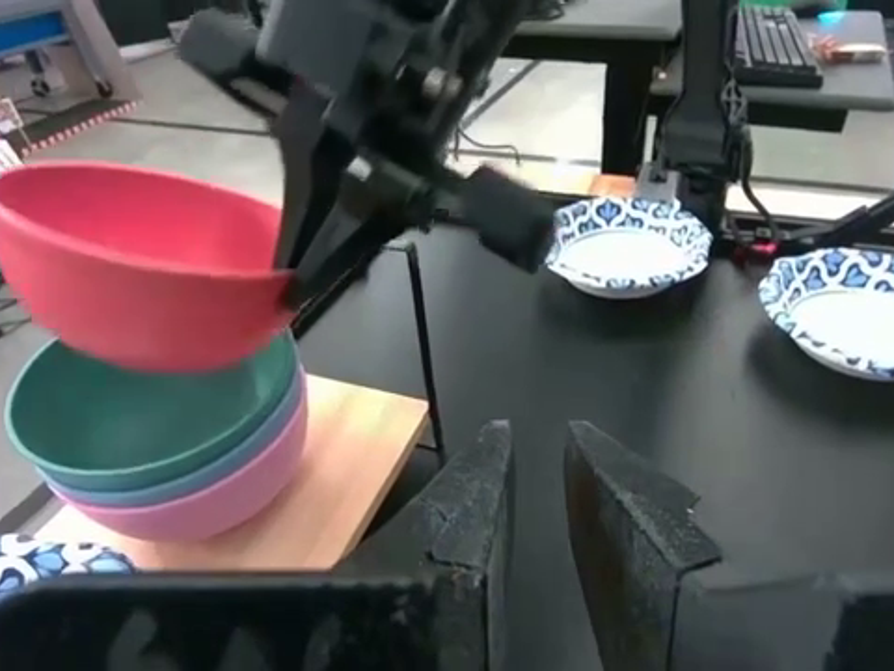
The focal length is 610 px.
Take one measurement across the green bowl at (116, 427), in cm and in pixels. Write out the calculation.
True size: about 12.9 cm
Edges: (6, 419), (272, 409)
Size in the image = sqrt((272 - 6)^2 + (419 - 409)^2) = 266 px
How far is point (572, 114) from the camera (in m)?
3.607
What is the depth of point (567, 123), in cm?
348.1
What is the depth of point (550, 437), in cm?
48.6
